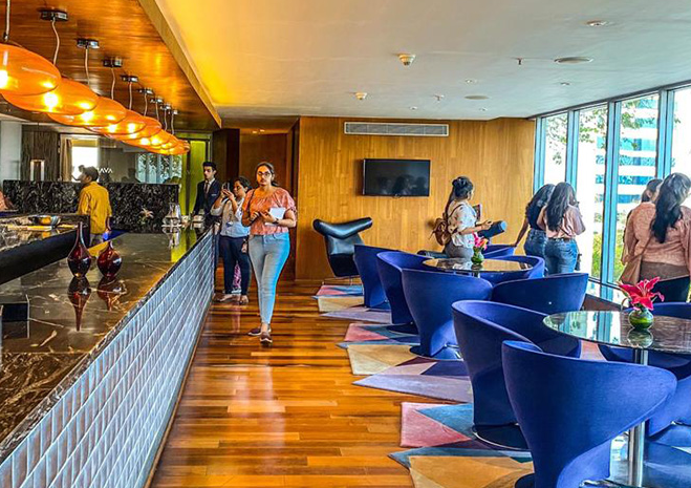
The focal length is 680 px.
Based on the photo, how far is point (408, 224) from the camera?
1107cm

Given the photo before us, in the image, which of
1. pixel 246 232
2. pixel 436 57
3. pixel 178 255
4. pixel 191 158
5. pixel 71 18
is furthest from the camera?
pixel 191 158

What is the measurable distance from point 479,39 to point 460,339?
233 centimetres

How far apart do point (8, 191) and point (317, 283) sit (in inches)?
199

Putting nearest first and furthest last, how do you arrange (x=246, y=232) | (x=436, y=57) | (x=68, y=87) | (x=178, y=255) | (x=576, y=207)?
(x=68, y=87) → (x=178, y=255) → (x=436, y=57) → (x=576, y=207) → (x=246, y=232)

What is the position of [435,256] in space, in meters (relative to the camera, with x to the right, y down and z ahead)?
(0.99, 0.13, 7.51)

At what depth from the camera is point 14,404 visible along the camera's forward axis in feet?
5.02

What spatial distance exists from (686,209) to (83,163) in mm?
10063

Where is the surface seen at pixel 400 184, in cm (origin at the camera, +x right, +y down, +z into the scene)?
(87, -96, 1086)

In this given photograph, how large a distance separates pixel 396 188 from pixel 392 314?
4067 mm

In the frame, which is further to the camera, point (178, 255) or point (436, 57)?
point (436, 57)

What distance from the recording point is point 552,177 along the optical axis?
10.6 m

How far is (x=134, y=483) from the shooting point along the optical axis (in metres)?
3.03

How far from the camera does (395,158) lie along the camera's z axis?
10.9 m

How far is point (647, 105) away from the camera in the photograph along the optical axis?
766 cm

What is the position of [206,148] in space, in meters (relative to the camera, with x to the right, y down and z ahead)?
(-2.72, -1.86, 13.05)

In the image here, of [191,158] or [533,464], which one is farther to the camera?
[191,158]

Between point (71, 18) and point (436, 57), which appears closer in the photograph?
point (71, 18)

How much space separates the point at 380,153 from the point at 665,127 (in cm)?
460

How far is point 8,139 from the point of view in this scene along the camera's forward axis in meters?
11.3

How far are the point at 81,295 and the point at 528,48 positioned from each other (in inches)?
155

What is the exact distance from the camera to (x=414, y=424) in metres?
4.37

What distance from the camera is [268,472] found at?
3596 mm
